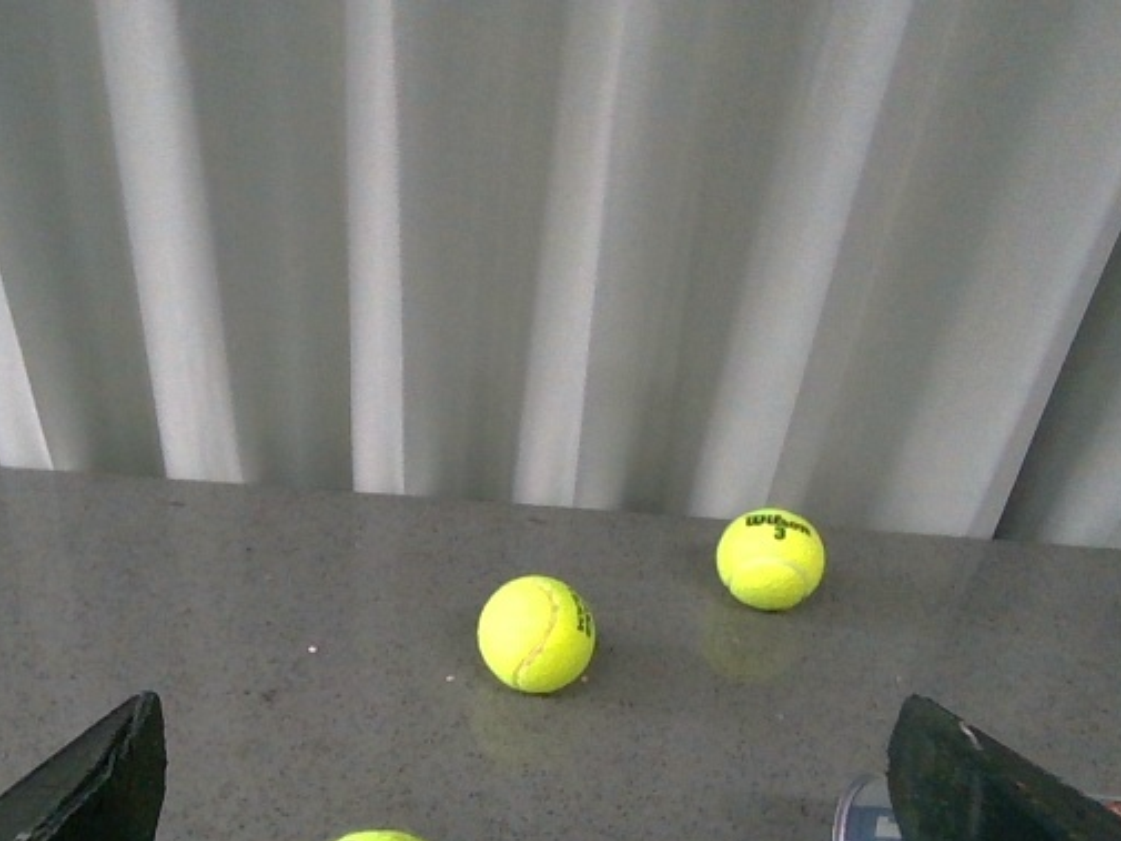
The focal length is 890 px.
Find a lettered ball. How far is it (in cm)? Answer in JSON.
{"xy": [773, 549], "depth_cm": 57.1}
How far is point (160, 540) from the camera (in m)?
0.640
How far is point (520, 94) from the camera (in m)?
0.563
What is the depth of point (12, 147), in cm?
59.6
